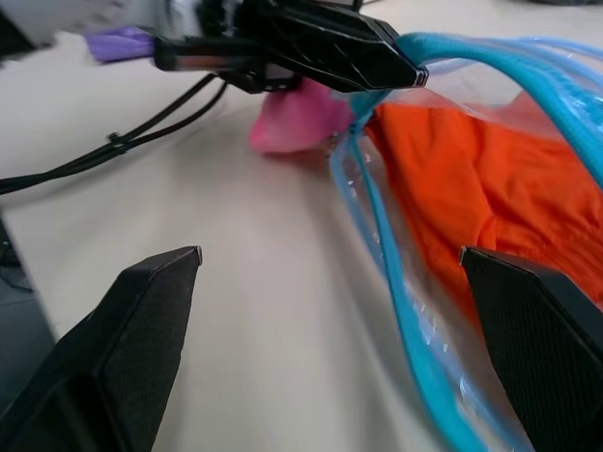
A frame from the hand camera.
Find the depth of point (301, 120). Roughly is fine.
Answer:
Point (301, 120) sits about 22 cm away.
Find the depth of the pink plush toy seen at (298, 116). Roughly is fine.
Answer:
The pink plush toy seen at (298, 116) sits about 22 cm away.
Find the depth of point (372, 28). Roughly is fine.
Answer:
Point (372, 28) sits about 14 cm away.
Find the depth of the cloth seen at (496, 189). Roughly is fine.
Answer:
The cloth seen at (496, 189) sits about 20 cm away.
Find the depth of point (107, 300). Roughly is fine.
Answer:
Point (107, 300) sits about 7 cm away.
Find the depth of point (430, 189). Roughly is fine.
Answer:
Point (430, 189) sits about 20 cm away.
